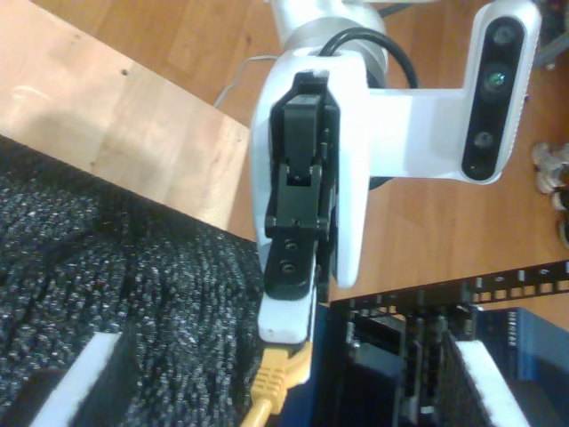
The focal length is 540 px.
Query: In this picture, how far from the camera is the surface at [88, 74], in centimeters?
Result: Its depth is about 62.8 cm.
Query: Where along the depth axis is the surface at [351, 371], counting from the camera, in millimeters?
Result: Maybe 667 mm.
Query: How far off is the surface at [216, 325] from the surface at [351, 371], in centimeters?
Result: Best guess: 20.9 cm.
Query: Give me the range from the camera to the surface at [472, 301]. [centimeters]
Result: Depth: 53.4 cm.
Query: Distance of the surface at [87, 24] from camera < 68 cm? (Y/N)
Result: N
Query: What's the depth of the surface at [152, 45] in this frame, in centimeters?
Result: About 170.2 cm.
